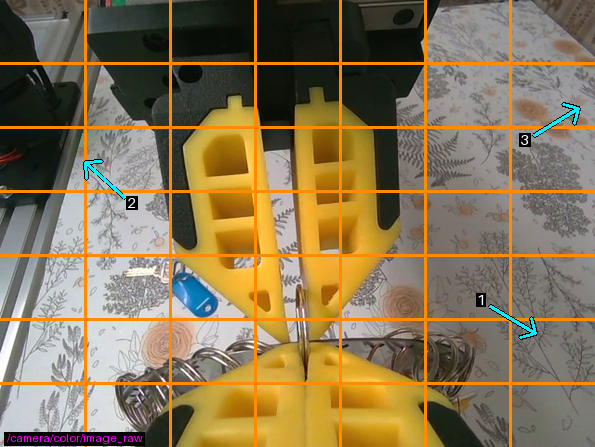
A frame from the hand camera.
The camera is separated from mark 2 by 39.9 cm.
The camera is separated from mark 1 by 28.8 cm.
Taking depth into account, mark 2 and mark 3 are 59.6 cm apart.
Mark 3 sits 45.1 cm from the camera.
